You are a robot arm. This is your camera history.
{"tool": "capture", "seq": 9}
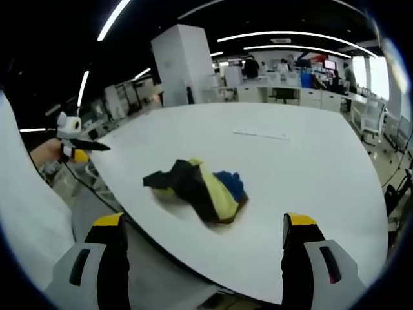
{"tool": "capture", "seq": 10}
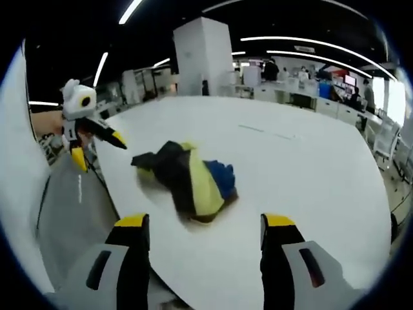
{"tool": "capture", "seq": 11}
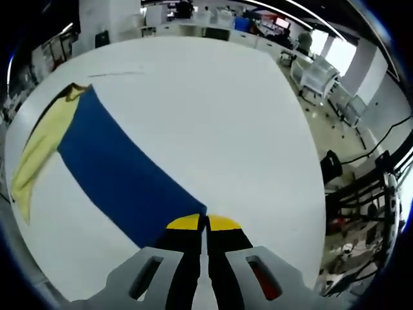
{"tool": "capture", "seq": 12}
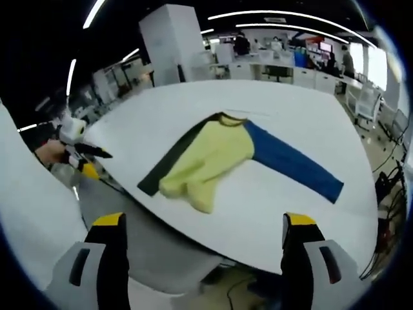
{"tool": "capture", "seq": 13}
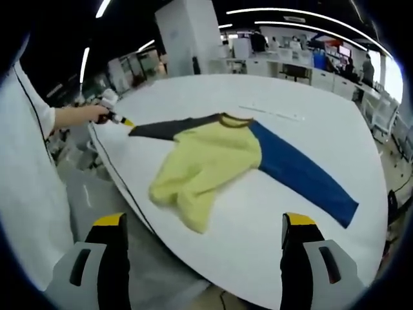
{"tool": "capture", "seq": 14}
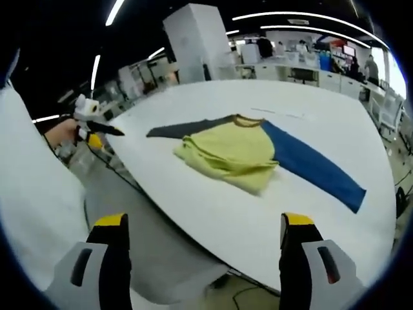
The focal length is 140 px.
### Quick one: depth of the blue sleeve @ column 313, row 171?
27.1 cm.

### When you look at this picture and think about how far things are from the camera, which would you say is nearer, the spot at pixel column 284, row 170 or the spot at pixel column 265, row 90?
The spot at pixel column 284, row 170.

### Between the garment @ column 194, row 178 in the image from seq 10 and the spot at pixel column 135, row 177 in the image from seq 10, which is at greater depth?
The spot at pixel column 135, row 177 in the image from seq 10.

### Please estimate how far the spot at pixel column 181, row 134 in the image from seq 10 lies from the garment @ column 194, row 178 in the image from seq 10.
34.9 cm.

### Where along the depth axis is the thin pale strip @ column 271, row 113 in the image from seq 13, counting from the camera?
49.3 cm.

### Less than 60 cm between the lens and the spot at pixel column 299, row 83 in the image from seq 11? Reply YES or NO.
NO.

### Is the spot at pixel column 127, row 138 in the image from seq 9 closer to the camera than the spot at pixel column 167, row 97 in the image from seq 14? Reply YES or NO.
YES.

